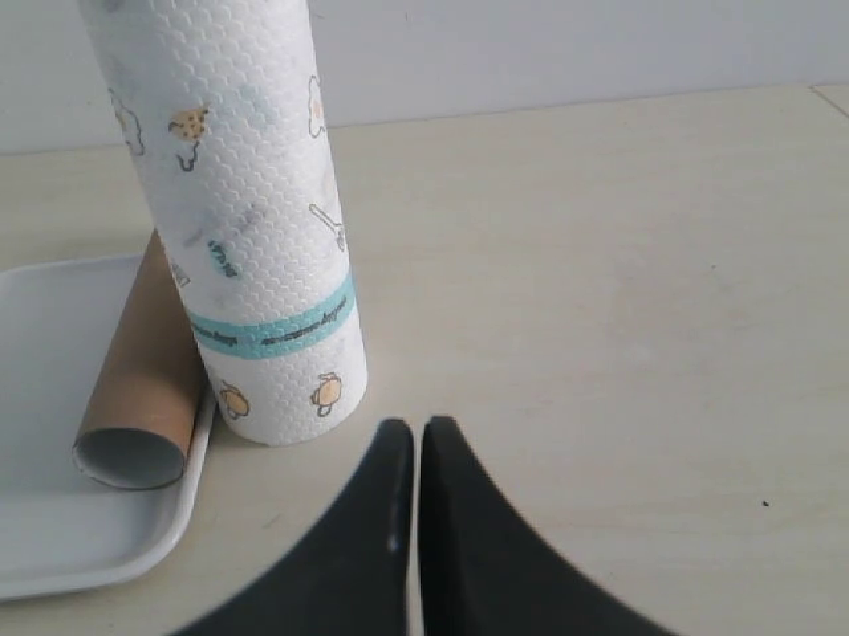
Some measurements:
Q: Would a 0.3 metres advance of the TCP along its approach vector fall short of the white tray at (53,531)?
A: no
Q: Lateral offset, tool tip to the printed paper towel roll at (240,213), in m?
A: 0.070 left
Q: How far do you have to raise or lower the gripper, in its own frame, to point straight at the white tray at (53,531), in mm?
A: 145 down
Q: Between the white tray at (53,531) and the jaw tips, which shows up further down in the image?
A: the white tray at (53,531)
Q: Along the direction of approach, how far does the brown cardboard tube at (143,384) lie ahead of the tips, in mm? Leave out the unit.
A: 184
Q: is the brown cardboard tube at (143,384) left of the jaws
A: yes
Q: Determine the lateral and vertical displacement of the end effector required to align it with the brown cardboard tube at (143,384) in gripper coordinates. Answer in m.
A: 0.133 left, 0.083 down
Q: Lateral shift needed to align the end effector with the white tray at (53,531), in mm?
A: 172 left
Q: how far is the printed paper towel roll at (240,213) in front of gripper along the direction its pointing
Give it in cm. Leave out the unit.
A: 15.4
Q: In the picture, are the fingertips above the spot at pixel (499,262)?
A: no
